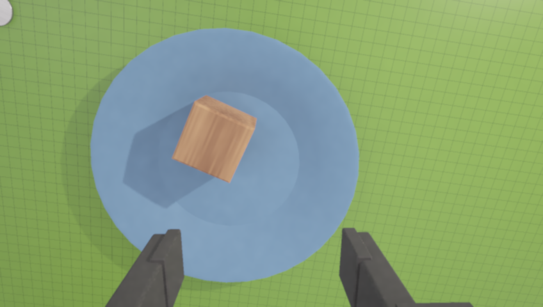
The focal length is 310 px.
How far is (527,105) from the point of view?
24.4cm

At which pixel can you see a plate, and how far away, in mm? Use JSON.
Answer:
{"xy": [271, 176], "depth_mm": 255}

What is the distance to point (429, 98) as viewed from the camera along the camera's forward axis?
0.242 metres

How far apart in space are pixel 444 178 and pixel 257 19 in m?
0.199

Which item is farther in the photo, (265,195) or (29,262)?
(29,262)

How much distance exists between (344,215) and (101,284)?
0.232m

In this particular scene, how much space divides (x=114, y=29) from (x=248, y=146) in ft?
0.427

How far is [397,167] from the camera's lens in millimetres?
258

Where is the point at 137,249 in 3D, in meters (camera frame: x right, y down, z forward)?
(-0.121, 0.087, 0.278)

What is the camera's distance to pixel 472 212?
27.1 centimetres

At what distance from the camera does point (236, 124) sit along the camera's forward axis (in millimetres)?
199

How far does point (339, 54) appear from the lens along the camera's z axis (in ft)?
0.760

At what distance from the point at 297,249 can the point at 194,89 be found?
0.153 meters

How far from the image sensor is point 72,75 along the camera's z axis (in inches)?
9.22

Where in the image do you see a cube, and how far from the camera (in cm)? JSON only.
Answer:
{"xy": [214, 138], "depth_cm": 20.2}

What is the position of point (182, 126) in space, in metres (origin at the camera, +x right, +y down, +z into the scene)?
(-0.069, -0.021, 0.242)

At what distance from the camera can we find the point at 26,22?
0.223m

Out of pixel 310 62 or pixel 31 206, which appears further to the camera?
pixel 31 206

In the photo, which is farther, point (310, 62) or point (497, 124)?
point (497, 124)
